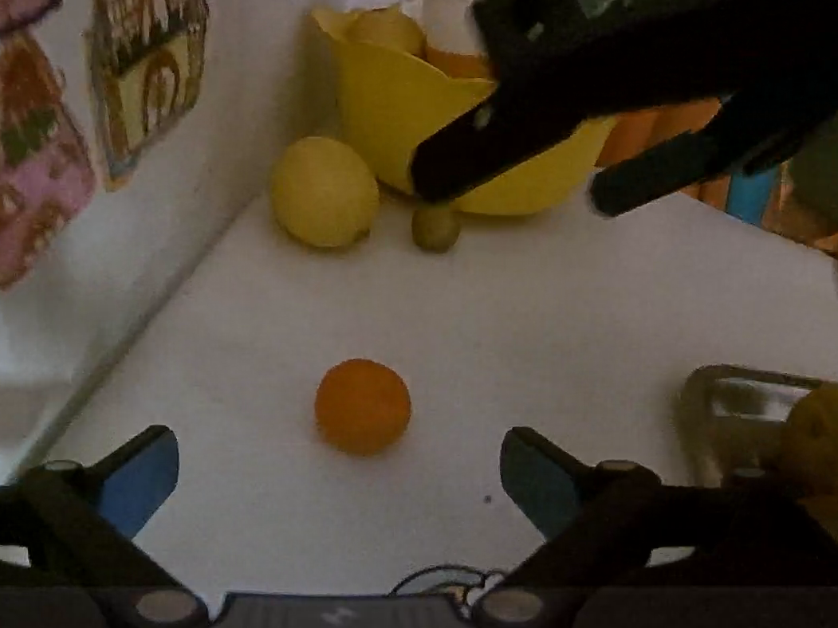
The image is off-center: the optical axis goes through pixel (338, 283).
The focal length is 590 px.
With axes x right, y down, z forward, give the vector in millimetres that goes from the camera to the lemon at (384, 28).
[28, -161, 336]
